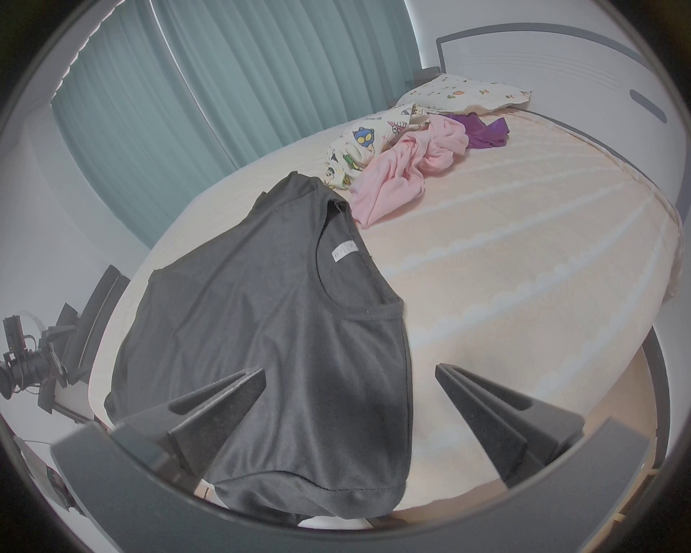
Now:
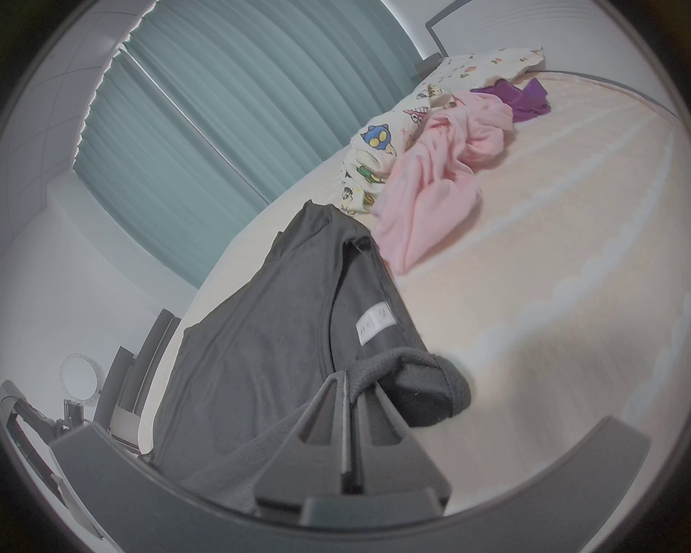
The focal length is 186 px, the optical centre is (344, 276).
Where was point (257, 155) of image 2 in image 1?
[239, 117]
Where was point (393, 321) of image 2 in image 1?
[357, 249]
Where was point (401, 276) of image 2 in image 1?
[363, 229]
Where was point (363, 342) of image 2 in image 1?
[336, 260]
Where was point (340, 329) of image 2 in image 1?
[321, 256]
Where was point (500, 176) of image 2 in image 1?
[441, 183]
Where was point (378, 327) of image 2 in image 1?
[347, 251]
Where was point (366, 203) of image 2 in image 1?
[344, 183]
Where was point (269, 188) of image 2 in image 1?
[242, 154]
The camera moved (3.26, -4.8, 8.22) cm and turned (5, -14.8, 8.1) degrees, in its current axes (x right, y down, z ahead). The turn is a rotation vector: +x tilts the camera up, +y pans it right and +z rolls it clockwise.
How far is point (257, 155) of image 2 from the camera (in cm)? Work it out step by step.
Same point in image 1: (239, 117)
Lens distortion: too large to triangulate
Estimated depth ≈ 123.2 cm
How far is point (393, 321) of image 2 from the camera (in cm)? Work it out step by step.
Same point in image 1: (357, 249)
Lens distortion: small
Without the rotation = (357, 249) rotated by (-5, 14.8, -8.1) degrees = (404, 259)
Parallax in y = 259 − 321 = -62 px
Pixels from centre = 259 − 276 = -17 px
Depth = (focal length × move down − pixels from centre × move ahead) ÷ parallax = (186 × (-4.8) − (-17) × 8.22) ÷ (-62) = (-892.8 − (-139.74)) ÷ (-62) = -753.06 ÷ (-62) = 12.1 cm
